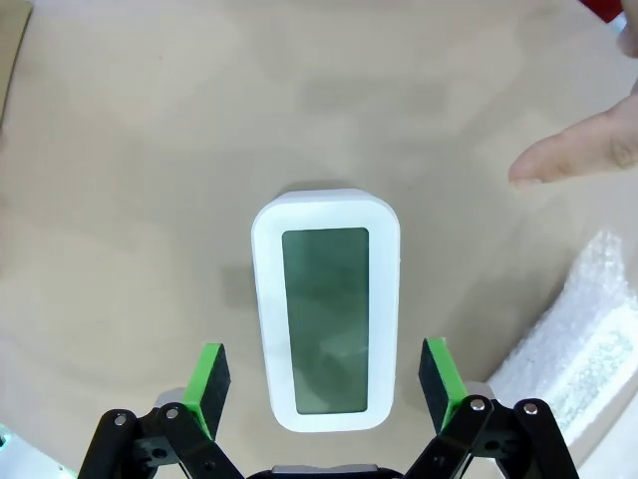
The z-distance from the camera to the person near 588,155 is one hundred ninety-five millimetres.
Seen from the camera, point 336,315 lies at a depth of one hundred seventy-nine millimetres.
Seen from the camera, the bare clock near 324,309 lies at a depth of one hundred seventy-eight millimetres.
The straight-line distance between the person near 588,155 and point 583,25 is ninety-five millimetres.
